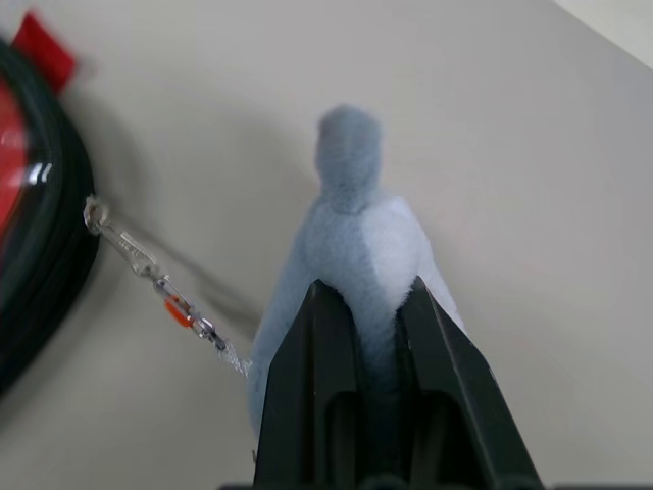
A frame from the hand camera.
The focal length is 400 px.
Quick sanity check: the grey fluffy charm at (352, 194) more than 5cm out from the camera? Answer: Yes
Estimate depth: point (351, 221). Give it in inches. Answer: 3.0in
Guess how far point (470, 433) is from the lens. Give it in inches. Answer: 2.2in
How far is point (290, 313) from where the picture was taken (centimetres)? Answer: 9.4cm
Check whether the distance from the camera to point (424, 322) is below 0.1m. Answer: Yes
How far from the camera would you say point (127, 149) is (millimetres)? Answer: 158mm
